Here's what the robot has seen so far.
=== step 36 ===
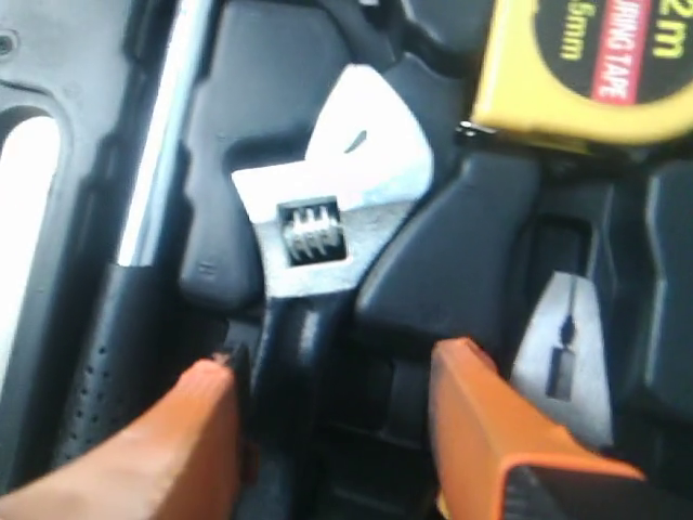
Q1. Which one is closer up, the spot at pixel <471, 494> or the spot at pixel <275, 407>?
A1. The spot at pixel <471, 494>

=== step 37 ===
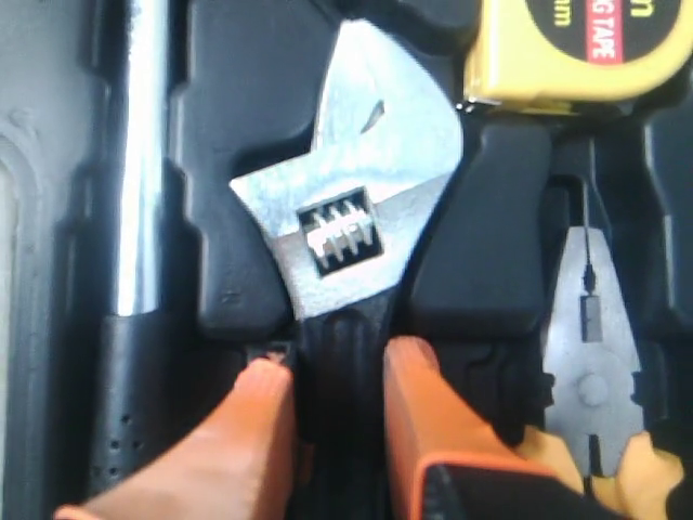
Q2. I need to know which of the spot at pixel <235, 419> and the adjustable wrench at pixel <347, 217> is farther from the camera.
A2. The adjustable wrench at pixel <347, 217>

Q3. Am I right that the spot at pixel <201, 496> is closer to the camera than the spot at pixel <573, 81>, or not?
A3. Yes

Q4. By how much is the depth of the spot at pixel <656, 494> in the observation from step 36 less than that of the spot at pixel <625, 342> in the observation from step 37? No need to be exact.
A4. 0.06 metres

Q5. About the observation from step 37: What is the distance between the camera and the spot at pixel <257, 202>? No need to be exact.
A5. 0.11 metres

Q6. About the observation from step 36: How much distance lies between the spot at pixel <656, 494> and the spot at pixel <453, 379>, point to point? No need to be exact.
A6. 0.04 metres

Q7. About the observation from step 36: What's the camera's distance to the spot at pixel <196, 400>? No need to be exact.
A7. 0.09 metres

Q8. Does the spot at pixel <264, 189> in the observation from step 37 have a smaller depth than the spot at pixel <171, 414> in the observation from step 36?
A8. No

